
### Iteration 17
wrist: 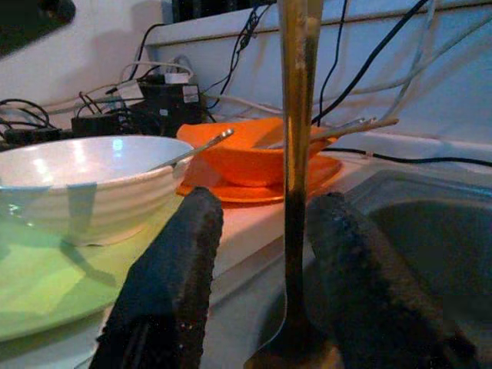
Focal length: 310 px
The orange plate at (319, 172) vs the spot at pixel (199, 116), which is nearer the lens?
orange plate at (319, 172)
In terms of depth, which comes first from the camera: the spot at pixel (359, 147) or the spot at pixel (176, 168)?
spot at pixel (176, 168)
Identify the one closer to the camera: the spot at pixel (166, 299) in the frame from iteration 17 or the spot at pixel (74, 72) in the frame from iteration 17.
spot at pixel (166, 299) in the frame from iteration 17

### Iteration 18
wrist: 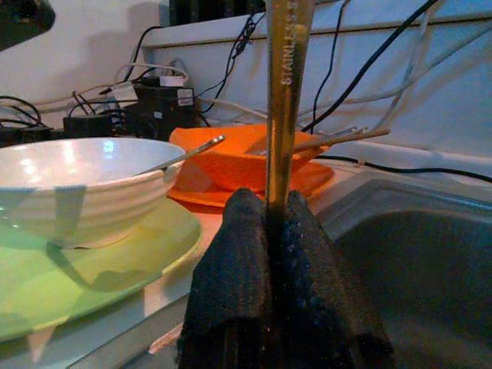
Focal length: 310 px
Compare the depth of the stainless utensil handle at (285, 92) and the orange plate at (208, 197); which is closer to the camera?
stainless utensil handle
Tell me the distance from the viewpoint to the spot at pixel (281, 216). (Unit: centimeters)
8.0
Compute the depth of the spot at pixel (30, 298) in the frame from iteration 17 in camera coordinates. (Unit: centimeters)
17.4
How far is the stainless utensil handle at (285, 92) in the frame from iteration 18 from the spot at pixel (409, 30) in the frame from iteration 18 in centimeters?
41.5
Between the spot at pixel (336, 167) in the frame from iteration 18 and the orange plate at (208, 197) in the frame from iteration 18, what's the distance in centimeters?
22.2
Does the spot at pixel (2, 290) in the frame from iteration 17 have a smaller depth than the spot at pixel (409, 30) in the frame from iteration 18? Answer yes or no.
Yes
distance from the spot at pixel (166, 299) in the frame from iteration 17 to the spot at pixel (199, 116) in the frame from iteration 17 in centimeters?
63.4
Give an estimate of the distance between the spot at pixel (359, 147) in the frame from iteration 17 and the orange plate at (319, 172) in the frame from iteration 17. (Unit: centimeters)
15.6
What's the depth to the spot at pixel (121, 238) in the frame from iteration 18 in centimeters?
24.1
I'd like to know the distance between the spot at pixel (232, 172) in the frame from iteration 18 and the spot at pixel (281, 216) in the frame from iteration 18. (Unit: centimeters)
23.5
